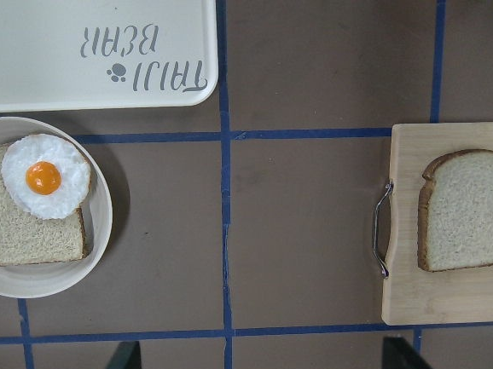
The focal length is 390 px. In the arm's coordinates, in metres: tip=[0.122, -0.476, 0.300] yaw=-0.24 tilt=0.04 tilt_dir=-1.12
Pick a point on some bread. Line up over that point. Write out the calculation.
Bread: at (460, 195)
Going straight down, the gripper lands at: (233, 222)
Gap right in the picture ≈ 0.253 m
Gap up in the picture ≈ 0.029 m
Picture right, in the arm's axes = (cos(yaw), sin(yaw)) = (cos(-0.24), sin(-0.24)) = (0.971, -0.238)
Picture up, in the arm's axes = (-sin(yaw), cos(yaw)) = (0.238, 0.971)
Move = gap right * picture right + gap up * picture up = 0.253 * (0.971, -0.238) + 0.029 * (0.238, 0.971) = (0.253, -0.032) m
New position = tip + move = (0.122, -0.476) + (0.253, -0.032) = (0.375, -0.508) m
Length of the move = sqrt(0.253^2 + (-0.032)^2) = 0.255 m
Lined up to begin with (within 0.02 m)? 0.255 >= 0.02, so no
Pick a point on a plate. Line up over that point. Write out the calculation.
Plate: at (31, 280)
Going straight down, the gripper lands at: (233, 222)
Gap right in the picture ≈ -0.235 m
Gap up in the picture ≈ -0.063 m
Picture right, in the arm's axes = (cos(yaw), sin(yaw)) = (cos(-0.24), sin(-0.24)) = (0.971, -0.238)
Picture up, in the arm's axes = (-sin(yaw), cos(yaw)) = (0.238, 0.971)
Move = gap right * picture right + gap up * picture up = -0.235 * (0.971, -0.238) + (-0.063) * (0.238, 0.971) = (-0.243, -0.005) m
New position = tip + move = (0.122, -0.476) + (-0.243, -0.005) = (-0.121, -0.481) m
Length of the move = sqrt((-0.243)^2 + (-0.005)^2) = 0.243 m
Lined up to begin with (within 0.02 m)? 0.243 >= 0.02, so no
